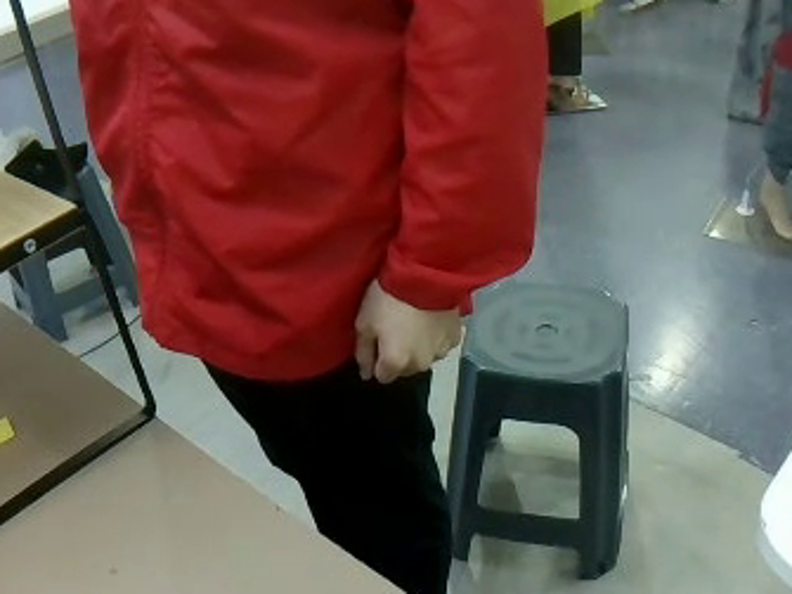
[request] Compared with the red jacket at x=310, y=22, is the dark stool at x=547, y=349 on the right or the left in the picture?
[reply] right
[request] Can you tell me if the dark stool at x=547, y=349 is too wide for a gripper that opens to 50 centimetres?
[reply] no
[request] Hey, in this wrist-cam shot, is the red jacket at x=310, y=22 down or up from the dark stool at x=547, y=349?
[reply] up
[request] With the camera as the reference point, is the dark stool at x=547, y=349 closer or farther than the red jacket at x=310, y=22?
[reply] farther
